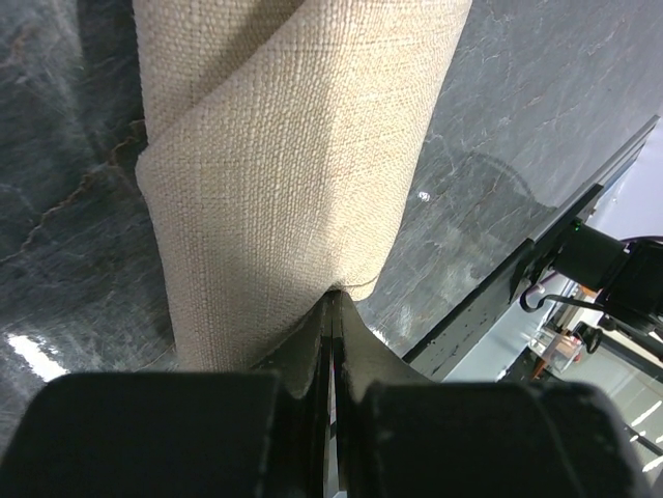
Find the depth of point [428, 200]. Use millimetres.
194 millimetres
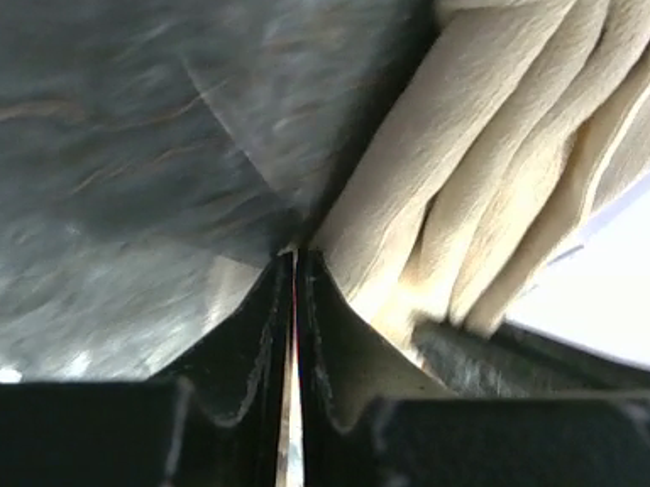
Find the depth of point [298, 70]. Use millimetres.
89 millimetres
